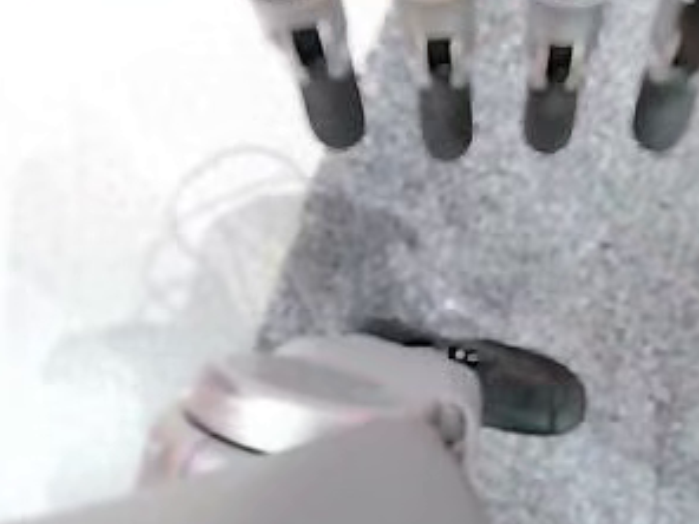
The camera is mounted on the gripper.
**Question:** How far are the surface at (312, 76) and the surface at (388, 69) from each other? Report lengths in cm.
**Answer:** ~43.9 cm.

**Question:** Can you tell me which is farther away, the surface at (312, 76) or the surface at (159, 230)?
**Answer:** The surface at (159, 230).

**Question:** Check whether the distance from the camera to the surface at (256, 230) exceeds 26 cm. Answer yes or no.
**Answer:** Yes.

